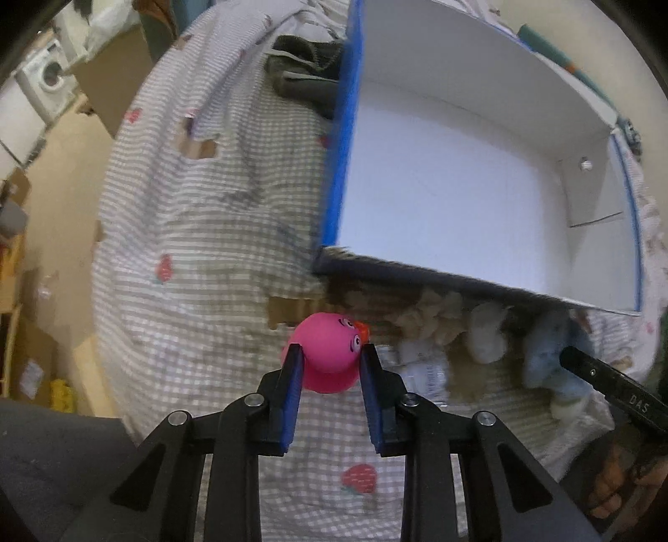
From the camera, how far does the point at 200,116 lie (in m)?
0.202

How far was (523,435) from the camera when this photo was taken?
0.502 feet

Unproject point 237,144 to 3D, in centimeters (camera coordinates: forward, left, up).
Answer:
(21.0, 9.1, 13.5)

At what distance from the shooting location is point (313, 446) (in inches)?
5.25

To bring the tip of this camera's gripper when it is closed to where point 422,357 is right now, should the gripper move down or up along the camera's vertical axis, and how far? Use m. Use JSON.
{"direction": "down", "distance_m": 0.021}

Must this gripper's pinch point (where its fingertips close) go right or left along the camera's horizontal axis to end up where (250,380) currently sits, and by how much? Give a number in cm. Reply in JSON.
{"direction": "left", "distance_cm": 5.5}

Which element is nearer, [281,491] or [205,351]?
[281,491]

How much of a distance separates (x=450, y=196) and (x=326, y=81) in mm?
188

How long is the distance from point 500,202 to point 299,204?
207 mm

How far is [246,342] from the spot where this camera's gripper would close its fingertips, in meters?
0.071

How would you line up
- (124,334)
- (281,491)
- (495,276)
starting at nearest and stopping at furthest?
(281,491)
(124,334)
(495,276)

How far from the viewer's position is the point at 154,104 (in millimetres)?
183

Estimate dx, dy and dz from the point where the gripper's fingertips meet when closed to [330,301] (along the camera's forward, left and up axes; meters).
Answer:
(0.051, 0.000, 0.022)

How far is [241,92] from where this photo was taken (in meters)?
0.225

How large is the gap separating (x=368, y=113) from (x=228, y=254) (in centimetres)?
18.6

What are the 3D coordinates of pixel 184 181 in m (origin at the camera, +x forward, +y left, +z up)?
(0.196, 0.135, 0.095)

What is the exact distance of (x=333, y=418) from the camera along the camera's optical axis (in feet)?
0.480

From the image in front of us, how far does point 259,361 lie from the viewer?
16.7 centimetres

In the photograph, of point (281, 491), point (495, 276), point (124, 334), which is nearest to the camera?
point (281, 491)

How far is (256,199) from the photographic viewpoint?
0.207 m

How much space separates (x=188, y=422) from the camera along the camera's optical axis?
0.061m

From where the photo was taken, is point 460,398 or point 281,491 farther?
point 460,398

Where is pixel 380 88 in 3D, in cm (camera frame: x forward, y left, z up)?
(21.2, -5.3, 20.8)

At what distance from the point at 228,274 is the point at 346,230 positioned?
0.317 ft

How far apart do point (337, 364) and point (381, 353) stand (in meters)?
0.072

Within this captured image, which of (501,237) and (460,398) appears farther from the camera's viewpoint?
(501,237)

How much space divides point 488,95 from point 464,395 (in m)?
0.302
